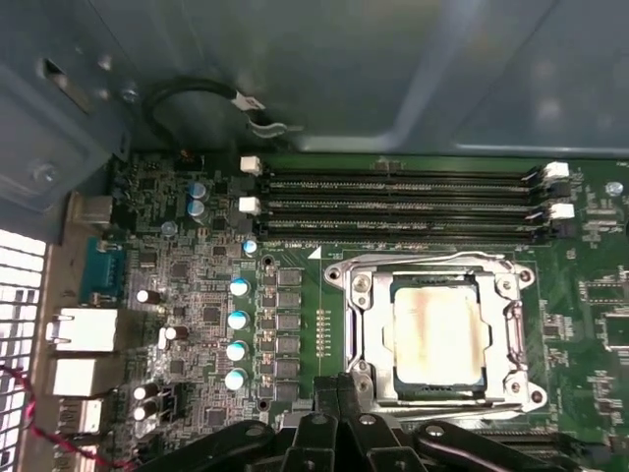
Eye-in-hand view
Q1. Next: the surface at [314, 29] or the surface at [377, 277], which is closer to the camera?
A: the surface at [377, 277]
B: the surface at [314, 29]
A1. B

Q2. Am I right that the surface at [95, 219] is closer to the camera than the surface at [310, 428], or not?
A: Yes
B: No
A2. B

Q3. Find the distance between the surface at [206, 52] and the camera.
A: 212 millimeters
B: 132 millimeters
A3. B

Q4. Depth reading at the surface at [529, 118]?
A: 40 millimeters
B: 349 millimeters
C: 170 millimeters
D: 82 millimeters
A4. C

